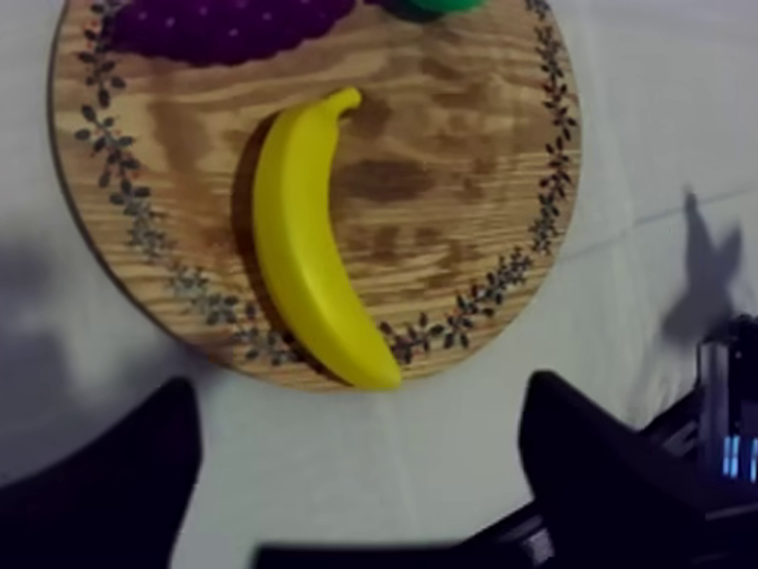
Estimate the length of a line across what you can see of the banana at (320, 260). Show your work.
Actual span ≈ 13.4 cm
Edge pixels: (299, 106), (337, 378)
Span in pixels = sqrt((337 - 299)^2 + (378 - 106)^2) = 275 px
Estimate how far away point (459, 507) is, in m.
0.348
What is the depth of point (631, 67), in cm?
42.4
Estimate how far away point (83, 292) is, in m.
0.259
